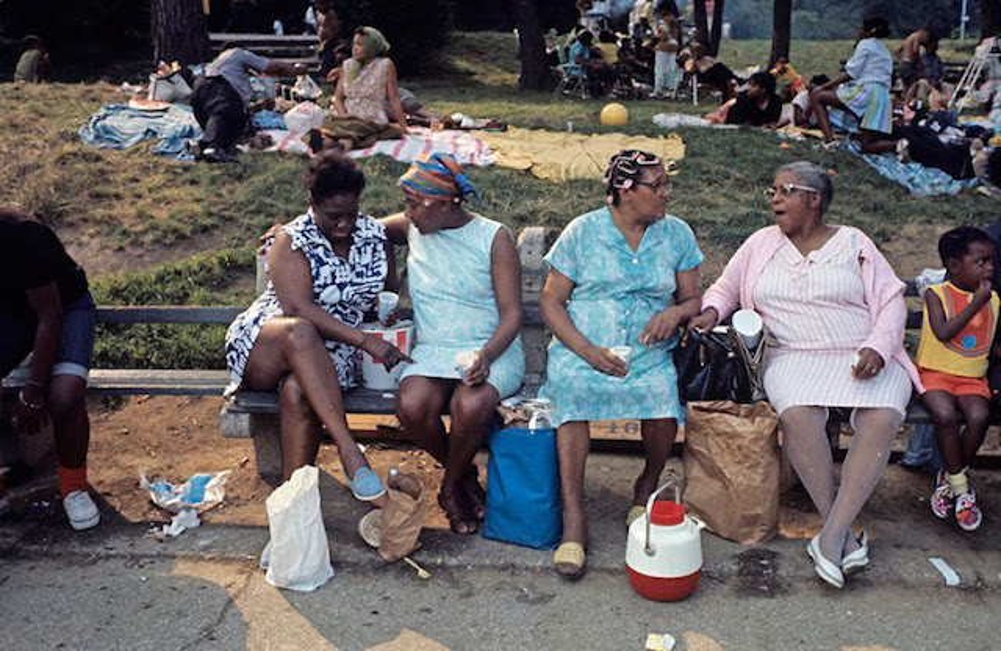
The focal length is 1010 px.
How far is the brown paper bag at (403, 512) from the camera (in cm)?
374.4
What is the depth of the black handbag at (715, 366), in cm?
406.2
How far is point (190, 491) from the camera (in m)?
4.34
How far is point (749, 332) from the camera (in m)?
4.03
